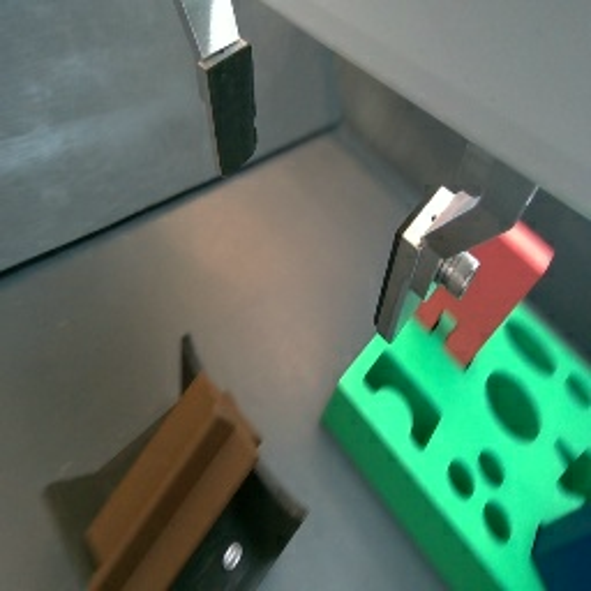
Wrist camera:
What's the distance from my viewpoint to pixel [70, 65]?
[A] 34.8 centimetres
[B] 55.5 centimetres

A

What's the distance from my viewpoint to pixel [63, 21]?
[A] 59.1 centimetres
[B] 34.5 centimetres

B

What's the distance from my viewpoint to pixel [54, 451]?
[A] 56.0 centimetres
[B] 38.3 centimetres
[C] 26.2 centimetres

C

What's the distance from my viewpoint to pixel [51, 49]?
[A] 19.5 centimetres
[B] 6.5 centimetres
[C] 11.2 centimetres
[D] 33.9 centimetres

D

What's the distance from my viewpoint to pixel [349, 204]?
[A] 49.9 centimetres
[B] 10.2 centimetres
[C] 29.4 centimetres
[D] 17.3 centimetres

A

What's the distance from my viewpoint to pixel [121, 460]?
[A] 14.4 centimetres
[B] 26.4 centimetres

B

